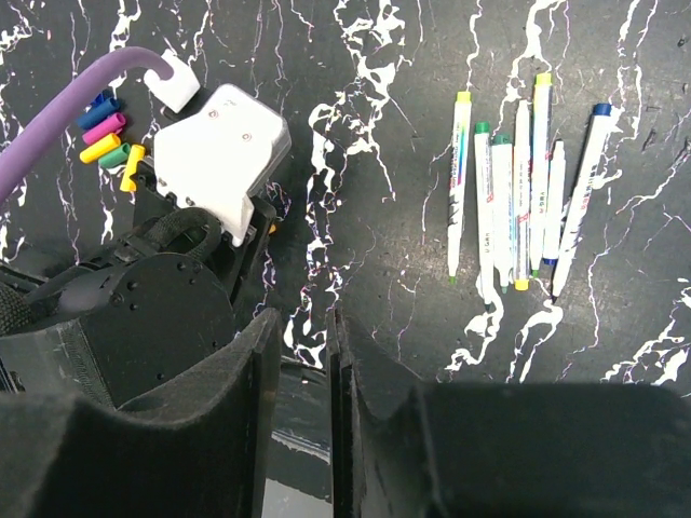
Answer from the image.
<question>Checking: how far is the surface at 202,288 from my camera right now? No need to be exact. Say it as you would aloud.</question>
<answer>One hundred ninety-four millimetres.</answer>
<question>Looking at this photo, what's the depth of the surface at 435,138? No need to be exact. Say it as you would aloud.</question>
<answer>Three hundred thirty-five millimetres.</answer>
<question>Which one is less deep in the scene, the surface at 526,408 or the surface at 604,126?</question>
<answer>The surface at 526,408.</answer>
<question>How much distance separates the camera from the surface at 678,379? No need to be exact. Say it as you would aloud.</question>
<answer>Three hundred thirty millimetres.</answer>
